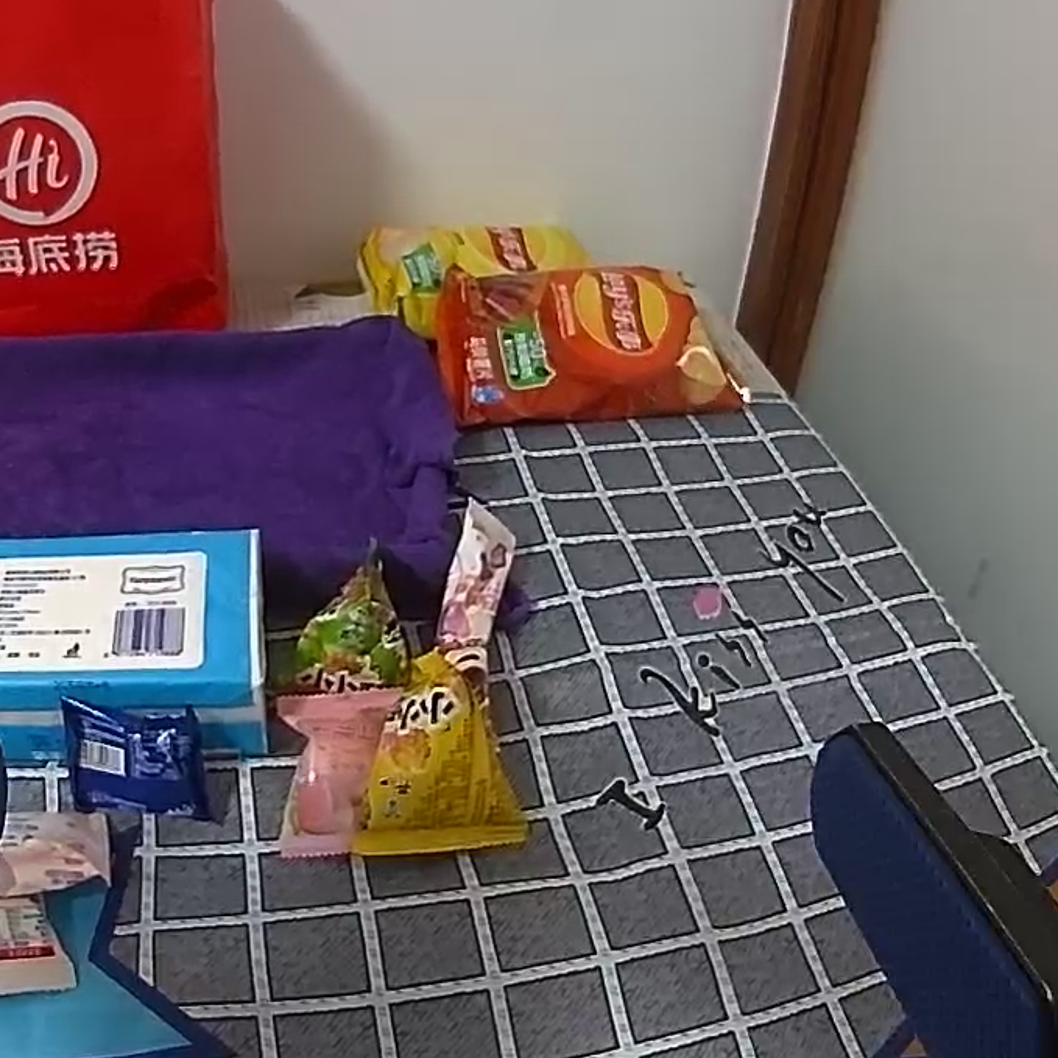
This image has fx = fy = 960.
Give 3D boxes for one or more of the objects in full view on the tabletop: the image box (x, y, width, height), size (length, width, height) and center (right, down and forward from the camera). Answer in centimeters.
dark blue snack packet: [62, 698, 153, 123]; [6.0, 2.6, 3.8]; [-15.4, 9.8, 35.6] cm

